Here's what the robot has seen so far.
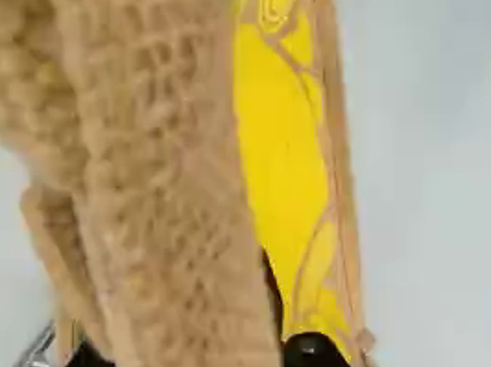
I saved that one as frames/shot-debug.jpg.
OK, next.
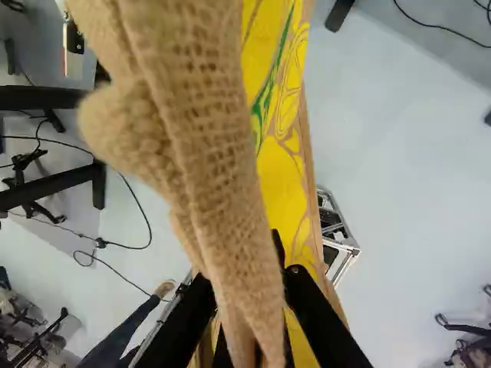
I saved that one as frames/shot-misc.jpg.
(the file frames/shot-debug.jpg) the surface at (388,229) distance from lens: 0.925 metres
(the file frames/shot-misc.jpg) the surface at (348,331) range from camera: 0.087 metres
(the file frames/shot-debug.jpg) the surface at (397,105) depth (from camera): 0.869 metres
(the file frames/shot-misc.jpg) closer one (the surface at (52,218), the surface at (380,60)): The surface at (380,60)
